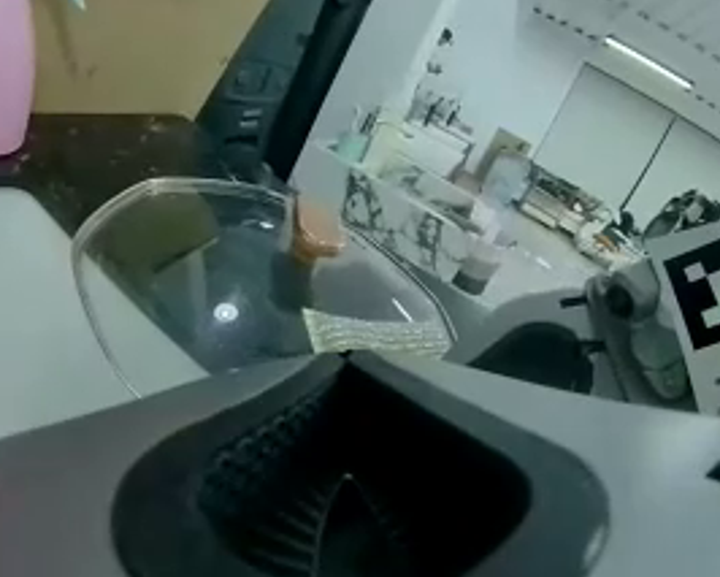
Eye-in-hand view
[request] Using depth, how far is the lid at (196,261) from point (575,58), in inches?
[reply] ~227.8in.
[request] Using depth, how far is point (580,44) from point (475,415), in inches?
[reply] ~234.1in.
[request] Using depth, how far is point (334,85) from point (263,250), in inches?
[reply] ~48.7in.
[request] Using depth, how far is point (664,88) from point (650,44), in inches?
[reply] ~31.8in.
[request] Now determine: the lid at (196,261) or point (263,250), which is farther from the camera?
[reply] Point (263,250).
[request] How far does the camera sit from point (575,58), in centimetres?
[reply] ~439.4cm.
